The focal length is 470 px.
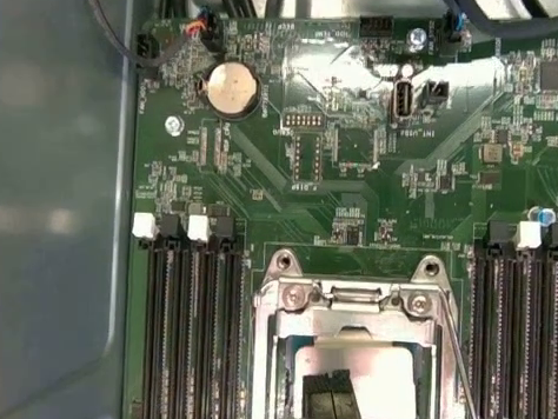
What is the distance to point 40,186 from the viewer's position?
14.0 centimetres

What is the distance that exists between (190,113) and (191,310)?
7.7cm

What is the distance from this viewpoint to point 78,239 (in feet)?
0.525

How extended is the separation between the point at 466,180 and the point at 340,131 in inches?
2.01

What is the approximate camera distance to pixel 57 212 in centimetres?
14.8

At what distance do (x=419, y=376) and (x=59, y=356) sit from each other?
0.123 m

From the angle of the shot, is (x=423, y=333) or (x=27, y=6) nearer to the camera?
(x=27, y=6)

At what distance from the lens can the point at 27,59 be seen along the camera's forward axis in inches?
5.18

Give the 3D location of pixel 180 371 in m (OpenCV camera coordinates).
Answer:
(-0.038, 0.062, 0.183)

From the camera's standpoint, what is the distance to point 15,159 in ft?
0.421

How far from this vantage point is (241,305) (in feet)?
0.595

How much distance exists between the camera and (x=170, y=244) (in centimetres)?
17.3

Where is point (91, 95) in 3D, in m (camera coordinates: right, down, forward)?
(-0.065, -0.039, 0.164)

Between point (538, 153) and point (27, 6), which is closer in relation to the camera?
point (27, 6)

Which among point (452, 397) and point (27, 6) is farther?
point (452, 397)

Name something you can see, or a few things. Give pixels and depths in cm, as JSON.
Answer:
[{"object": "cpu", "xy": [380, 368], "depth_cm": 16.7}, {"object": "cover", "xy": [345, 299], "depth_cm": 17.2}]

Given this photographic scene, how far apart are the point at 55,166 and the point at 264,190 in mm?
73

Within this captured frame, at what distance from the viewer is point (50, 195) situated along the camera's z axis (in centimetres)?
14.4
